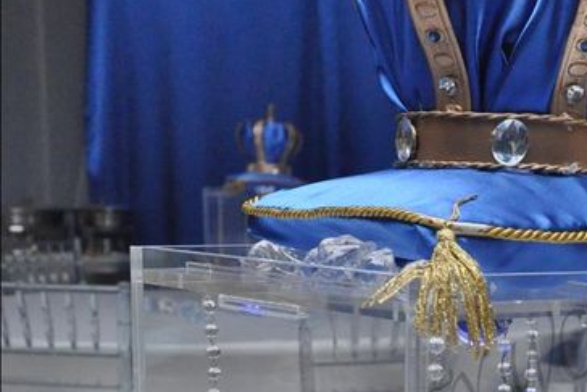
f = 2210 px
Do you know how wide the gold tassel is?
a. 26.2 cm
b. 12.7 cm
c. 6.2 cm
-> c.
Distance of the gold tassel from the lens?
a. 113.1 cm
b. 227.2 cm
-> a.
